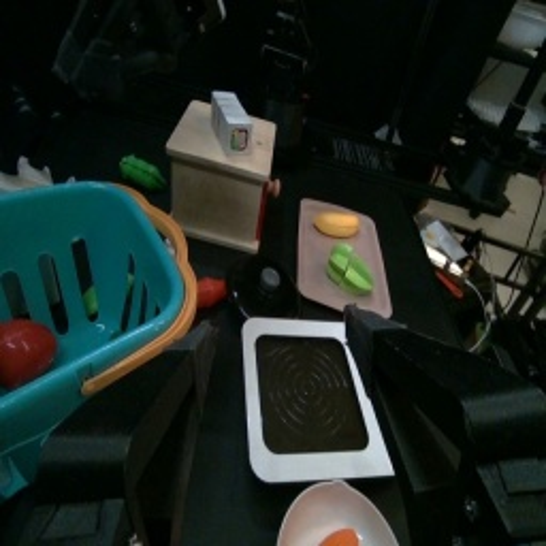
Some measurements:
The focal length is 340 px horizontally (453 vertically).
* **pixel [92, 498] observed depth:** 68 millimetres
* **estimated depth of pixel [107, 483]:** 68 millimetres
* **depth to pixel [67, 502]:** 68 millimetres
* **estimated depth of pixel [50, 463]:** 69 millimetres
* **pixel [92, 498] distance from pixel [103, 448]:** 7 millimetres
